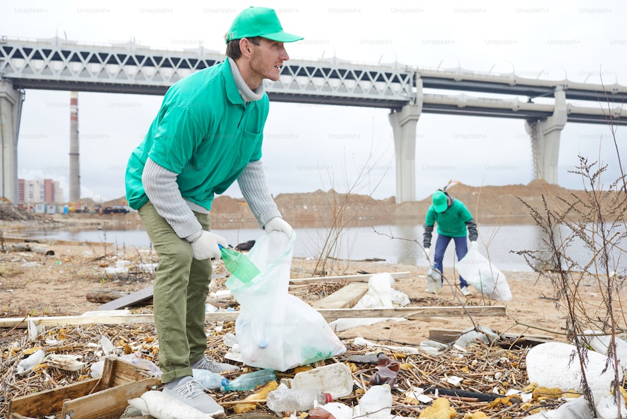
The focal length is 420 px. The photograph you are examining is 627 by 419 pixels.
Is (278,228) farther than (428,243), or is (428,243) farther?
(428,243)

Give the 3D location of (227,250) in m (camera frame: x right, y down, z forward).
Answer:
(-0.46, 0.22, 2.23)

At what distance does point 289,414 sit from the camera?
184 cm

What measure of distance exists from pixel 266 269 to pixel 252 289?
0.13 m

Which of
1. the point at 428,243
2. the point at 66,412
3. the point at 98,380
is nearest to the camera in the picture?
the point at 66,412

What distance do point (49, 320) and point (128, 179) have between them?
1.73 m

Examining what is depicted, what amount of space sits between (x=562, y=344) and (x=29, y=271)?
7365mm

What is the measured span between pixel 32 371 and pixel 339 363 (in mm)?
1729

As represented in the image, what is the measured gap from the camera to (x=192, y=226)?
2012 millimetres

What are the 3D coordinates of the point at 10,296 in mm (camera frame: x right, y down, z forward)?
(-3442, 984, 4734)

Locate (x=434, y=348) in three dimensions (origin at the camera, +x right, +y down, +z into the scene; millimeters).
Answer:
(777, 892, 2680)

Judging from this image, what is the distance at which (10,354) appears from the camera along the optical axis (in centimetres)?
237

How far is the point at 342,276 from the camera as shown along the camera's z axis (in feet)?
18.3

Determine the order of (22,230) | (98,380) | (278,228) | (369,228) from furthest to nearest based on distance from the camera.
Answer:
(369,228), (22,230), (278,228), (98,380)

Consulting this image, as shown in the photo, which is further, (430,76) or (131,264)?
(430,76)

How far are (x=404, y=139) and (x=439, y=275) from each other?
35.4m

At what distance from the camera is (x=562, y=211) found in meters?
2.05

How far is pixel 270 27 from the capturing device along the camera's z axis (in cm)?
198

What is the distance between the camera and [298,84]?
35.1 meters

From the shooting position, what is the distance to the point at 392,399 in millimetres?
1968

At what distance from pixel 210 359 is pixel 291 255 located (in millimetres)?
803

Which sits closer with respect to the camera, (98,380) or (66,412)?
(66,412)

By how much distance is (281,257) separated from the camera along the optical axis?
2281 mm
